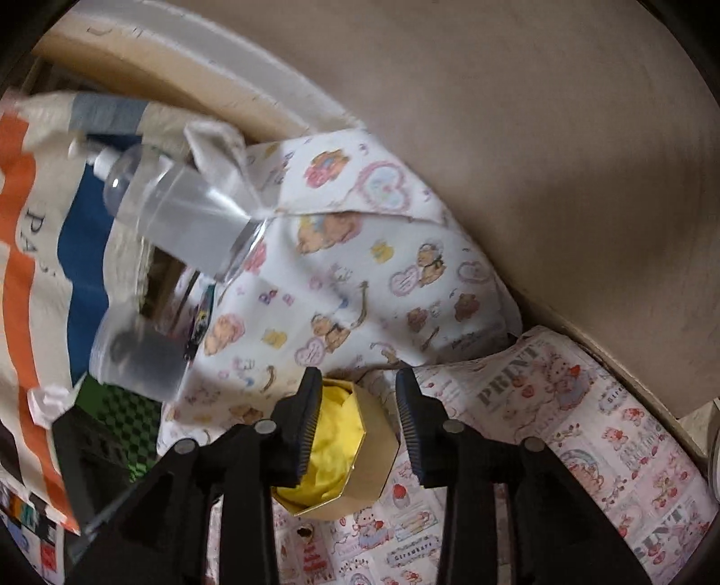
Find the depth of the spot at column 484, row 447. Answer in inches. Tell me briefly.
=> About 2.5 inches from the camera.
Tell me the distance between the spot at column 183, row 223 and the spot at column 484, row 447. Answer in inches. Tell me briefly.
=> Somewhere around 9.8 inches.
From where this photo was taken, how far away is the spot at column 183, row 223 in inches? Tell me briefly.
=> That's 7.6 inches.
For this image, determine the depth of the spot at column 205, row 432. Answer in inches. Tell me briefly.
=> It's roughly 9.6 inches from the lens.
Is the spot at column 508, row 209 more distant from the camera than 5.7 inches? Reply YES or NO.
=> NO.
